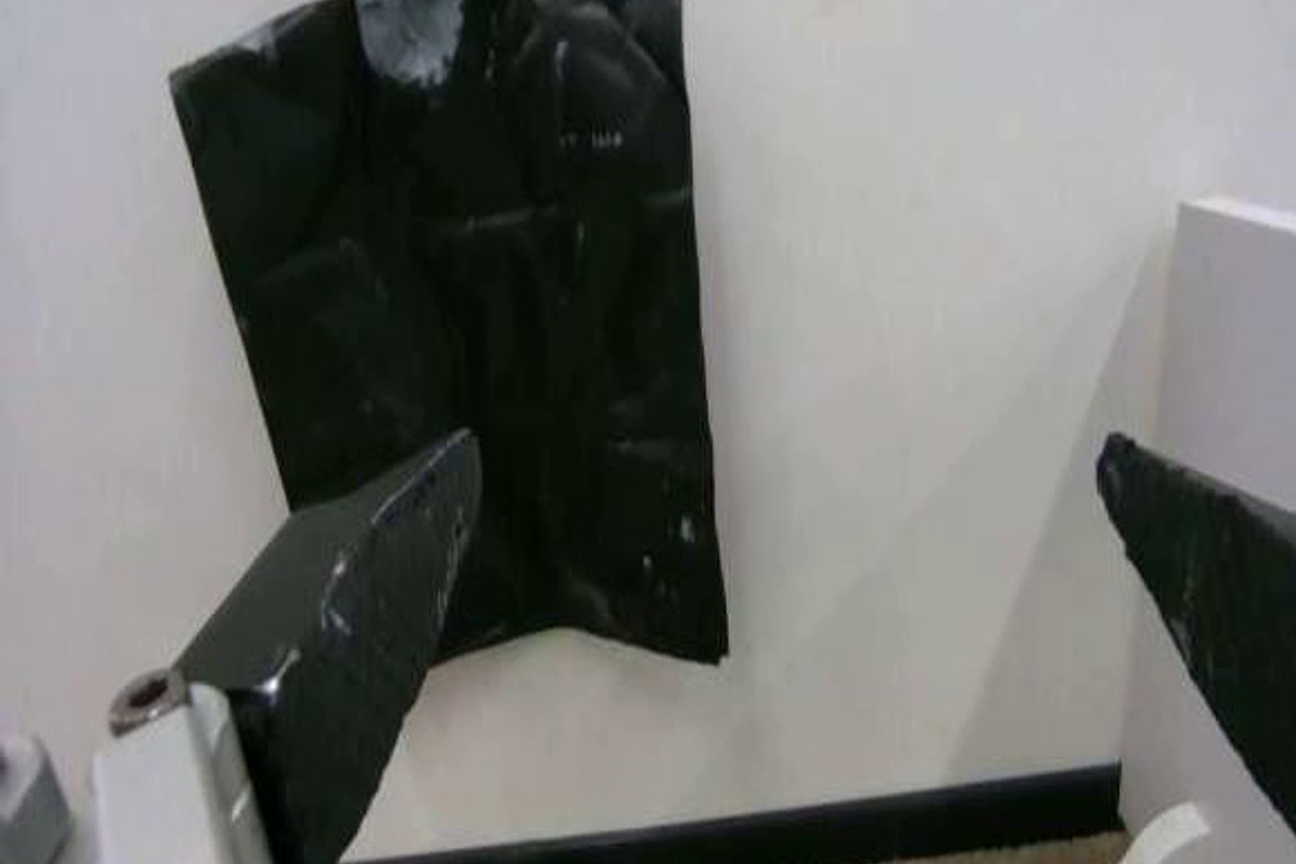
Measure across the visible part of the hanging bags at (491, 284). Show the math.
Actual size: about 29.1 cm
Edges: (232, 302), (698, 270)
Size in pixels = sqrt((698 - 232)^2 + (302 - 270)^2) = 467 px
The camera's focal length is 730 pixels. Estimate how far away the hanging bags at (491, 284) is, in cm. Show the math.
Depth = focal length * actual size / size in pixels = 730 * 29.1 / 467 = 45.5 cm
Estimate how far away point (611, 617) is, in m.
0.538
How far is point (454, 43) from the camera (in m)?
0.432
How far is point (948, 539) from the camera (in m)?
0.578
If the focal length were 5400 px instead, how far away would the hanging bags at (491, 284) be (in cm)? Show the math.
Depth = focal length * actual size / size in pixels = 5400 * 29.1 / 467 = 336.5 cm
